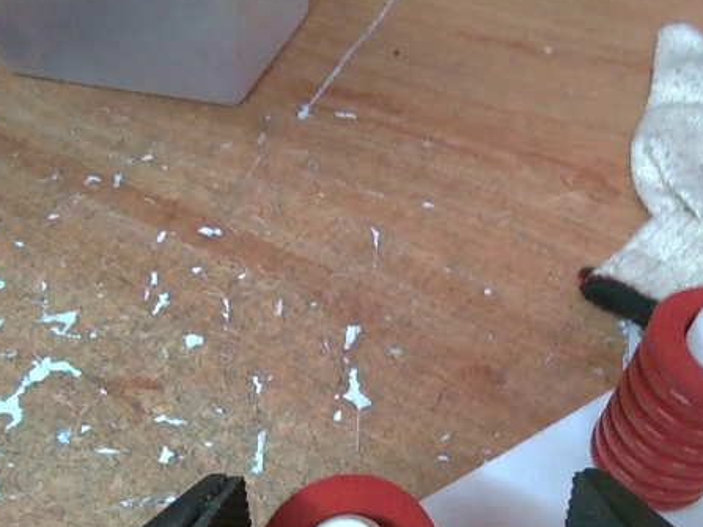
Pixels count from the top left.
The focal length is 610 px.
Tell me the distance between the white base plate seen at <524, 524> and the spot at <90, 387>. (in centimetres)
13.6

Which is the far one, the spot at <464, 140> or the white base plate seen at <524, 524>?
spot at <464, 140>

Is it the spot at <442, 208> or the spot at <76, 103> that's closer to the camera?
spot at <442, 208>

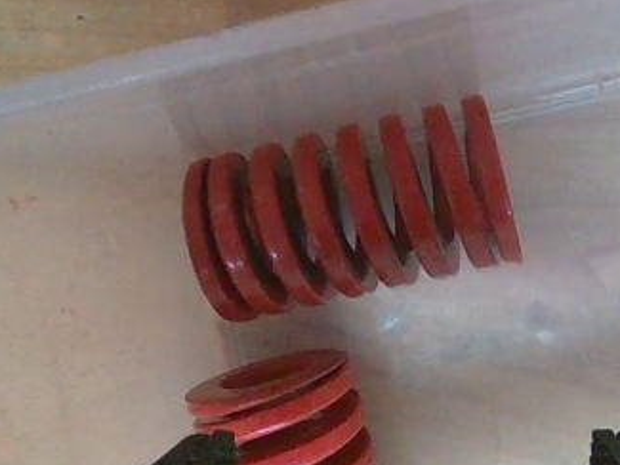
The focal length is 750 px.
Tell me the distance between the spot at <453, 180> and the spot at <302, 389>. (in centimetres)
4.2

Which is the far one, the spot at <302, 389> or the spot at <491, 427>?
spot at <491, 427>

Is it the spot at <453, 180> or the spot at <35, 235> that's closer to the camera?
spot at <453, 180>

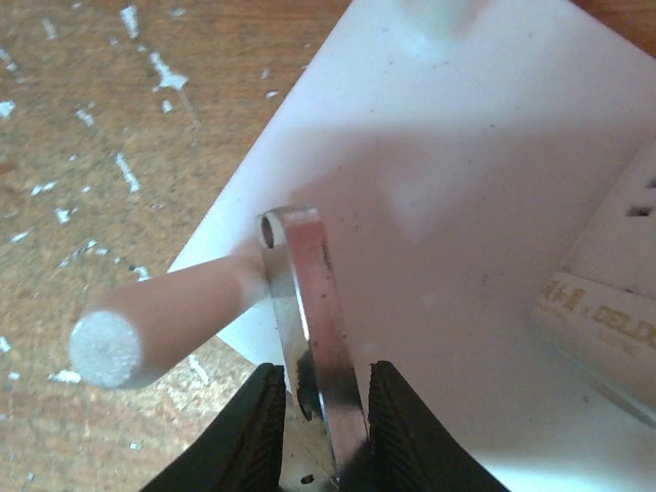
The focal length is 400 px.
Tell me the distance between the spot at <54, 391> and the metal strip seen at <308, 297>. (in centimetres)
11.5

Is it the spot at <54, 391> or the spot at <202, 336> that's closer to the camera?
spot at <202, 336>

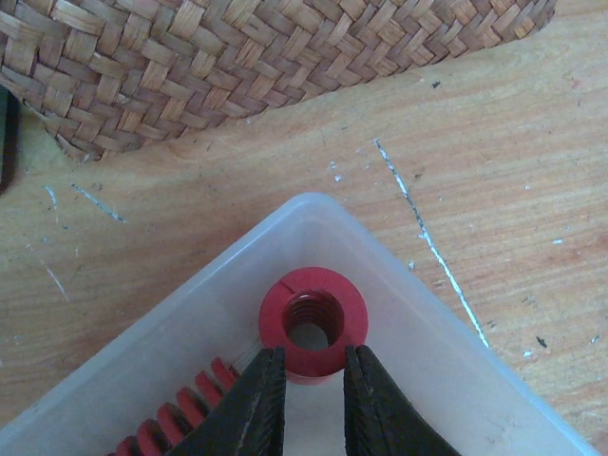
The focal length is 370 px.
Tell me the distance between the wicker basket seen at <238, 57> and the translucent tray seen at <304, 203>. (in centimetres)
6.8

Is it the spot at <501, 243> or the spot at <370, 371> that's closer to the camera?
spot at <370, 371>

